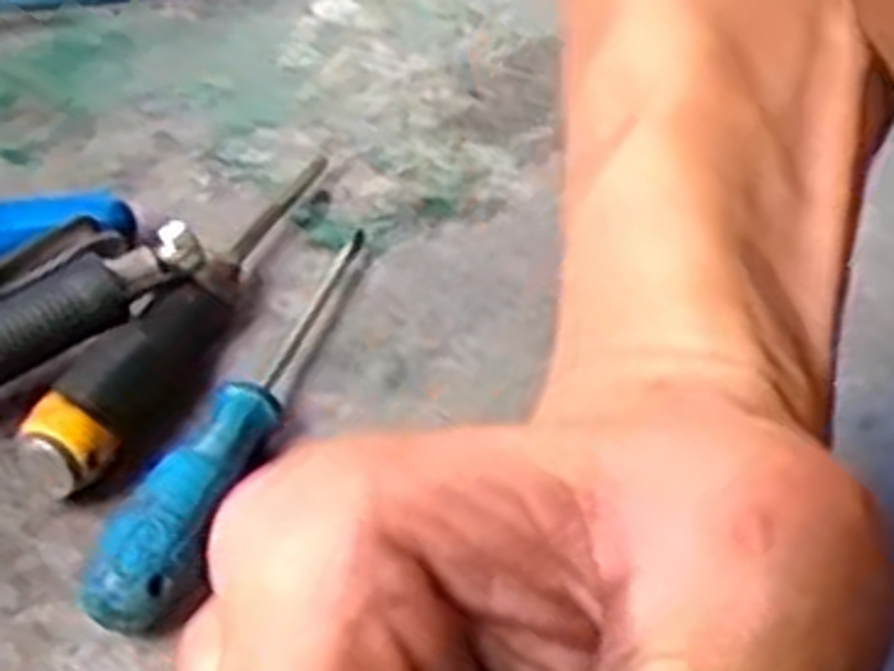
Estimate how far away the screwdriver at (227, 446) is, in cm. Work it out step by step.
Edge pixels: (362, 228), (126, 637)
Actual size across the line of sight ~ 15.2 cm
Size in pixels = sqrt((362 - 126)**2 + (637 - 228)**2) = 472 px
Focal length ~ 1600 px
Depth = focal length * actual size / size in pixels = 1600 * 15.2 / 472 = 51.5 cm
